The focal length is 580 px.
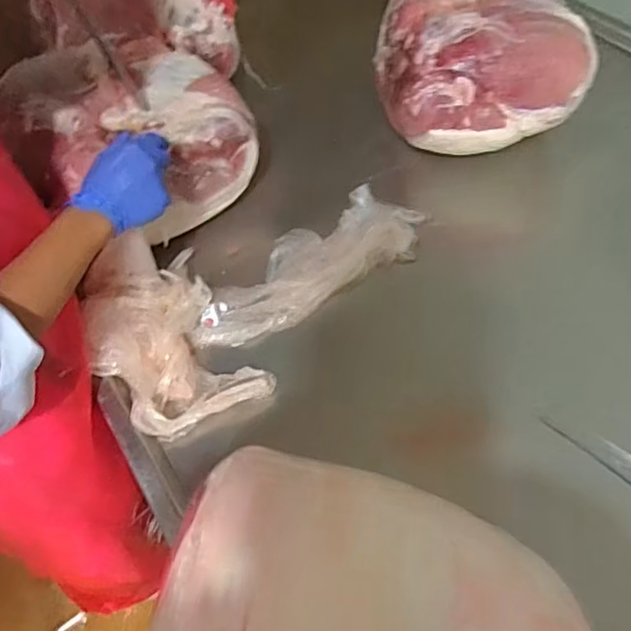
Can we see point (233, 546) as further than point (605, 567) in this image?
No

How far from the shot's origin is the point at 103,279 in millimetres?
768

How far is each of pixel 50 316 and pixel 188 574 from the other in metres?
0.305

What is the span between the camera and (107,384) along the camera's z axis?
2.398ft

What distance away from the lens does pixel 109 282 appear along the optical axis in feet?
2.542

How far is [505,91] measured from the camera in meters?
0.801

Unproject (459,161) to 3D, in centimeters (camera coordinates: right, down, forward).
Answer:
(23.7, -25.4, 95.6)

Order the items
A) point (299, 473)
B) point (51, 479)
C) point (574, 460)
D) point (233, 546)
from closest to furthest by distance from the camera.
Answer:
point (233, 546) < point (299, 473) < point (574, 460) < point (51, 479)

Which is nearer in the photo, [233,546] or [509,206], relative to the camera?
[233,546]

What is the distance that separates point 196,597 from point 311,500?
0.099 m

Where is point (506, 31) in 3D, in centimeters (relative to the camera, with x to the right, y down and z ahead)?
(25.8, -38.3, 78.3)

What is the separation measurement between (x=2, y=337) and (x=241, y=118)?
443mm

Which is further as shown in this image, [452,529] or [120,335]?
[120,335]

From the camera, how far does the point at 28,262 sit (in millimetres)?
562

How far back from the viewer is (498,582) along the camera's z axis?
398 mm

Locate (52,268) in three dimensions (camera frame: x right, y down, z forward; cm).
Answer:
(-25.6, -4.6, 56.4)

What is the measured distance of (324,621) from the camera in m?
0.351

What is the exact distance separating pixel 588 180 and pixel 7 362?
1.028 meters

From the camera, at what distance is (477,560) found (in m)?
0.406

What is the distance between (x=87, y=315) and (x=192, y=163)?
24.2cm

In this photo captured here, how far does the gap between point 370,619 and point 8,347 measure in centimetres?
38.6

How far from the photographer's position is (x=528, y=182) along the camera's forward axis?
0.975m

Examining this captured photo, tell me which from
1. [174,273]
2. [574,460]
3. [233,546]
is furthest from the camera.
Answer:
[174,273]
